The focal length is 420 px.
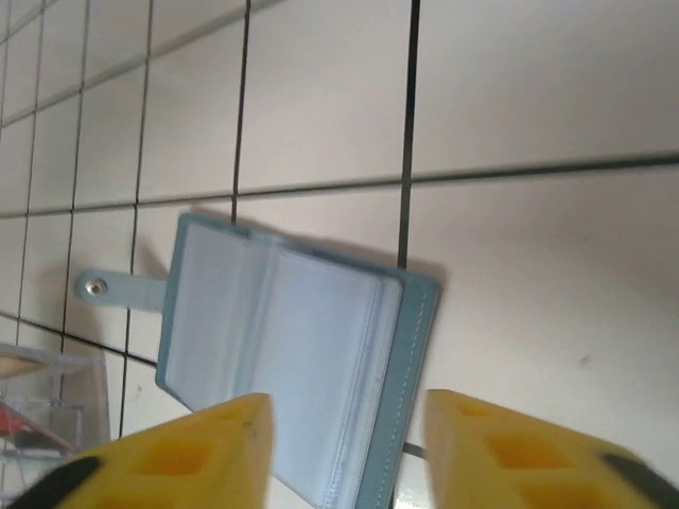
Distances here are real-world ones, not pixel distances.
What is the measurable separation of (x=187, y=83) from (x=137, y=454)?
23.9 cm

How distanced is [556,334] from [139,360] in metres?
0.241

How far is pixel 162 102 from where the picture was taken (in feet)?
0.873

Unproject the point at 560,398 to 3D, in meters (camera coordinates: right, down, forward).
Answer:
(0.067, 0.042, 0.126)

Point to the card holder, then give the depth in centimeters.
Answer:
(286, 361), 18.2 centimeters

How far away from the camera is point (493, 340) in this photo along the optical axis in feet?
0.456

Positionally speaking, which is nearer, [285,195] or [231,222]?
[285,195]

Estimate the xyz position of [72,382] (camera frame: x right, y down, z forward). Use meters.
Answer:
(-0.172, 0.079, 0.267)

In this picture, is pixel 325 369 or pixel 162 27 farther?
pixel 162 27

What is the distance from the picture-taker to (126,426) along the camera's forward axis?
10.61 inches

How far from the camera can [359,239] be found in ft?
0.566

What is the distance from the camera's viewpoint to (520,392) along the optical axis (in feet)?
0.437

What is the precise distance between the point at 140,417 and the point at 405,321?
0.200 meters

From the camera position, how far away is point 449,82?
15.3 cm

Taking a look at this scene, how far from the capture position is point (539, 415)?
0.425ft

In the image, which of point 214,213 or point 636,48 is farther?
point 214,213

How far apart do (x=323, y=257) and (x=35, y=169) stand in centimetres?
35.8

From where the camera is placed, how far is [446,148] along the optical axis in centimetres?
15.3
